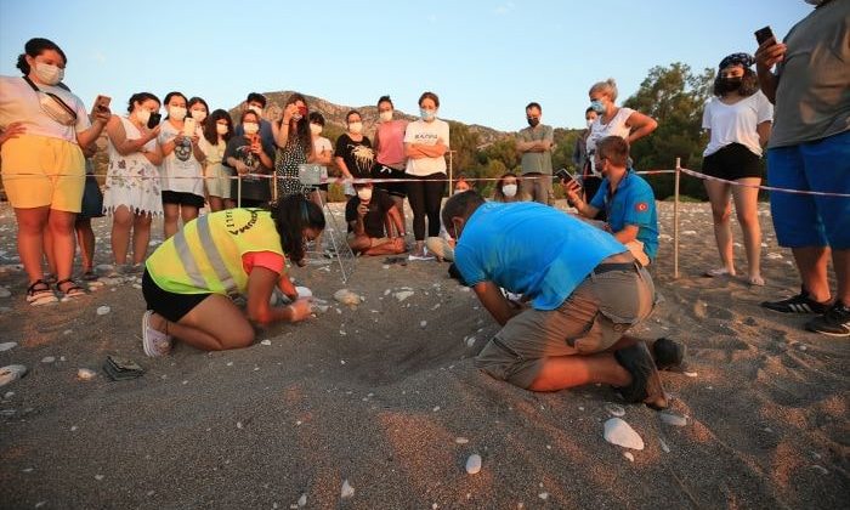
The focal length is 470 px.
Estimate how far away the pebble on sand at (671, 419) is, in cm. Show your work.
Endpoints: (659, 414), (687, 423)
True size: about 12.8 cm
Apparent size = sqrt((687 - 659)^2 + (423 - 414)^2) = 29 px
Distance from the camera = focal length * true size / apparent size = 470 * 12.8 / 29 = 207.4 cm
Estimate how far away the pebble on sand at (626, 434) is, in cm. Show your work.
Endpoints: (603, 430), (644, 443)
True size: about 17.4 cm
Apparent size = sqrt((644 - 603)^2 + (443 - 430)^2) = 43 px
Distance from the camera = focal length * true size / apparent size = 470 * 17.4 / 43 = 190.2 cm
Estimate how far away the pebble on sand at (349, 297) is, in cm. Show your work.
Endpoints: (334, 293), (361, 302)
True size: about 24.9 cm
Apparent size = sqrt((361 - 334)^2 + (302 - 293)^2) = 28 px
Distance from the camera = focal length * true size / apparent size = 470 * 24.9 / 28 = 418.0 cm
